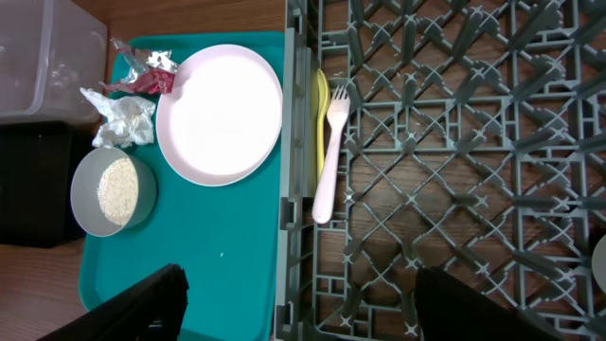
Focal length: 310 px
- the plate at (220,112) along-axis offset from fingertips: 33.6 centimetres.
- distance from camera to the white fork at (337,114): 33.6 centimetres.
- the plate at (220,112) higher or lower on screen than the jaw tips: Higher.
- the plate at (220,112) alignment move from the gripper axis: 11.0 centimetres to the left / 3.1 centimetres down.
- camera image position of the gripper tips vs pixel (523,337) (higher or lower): Higher.
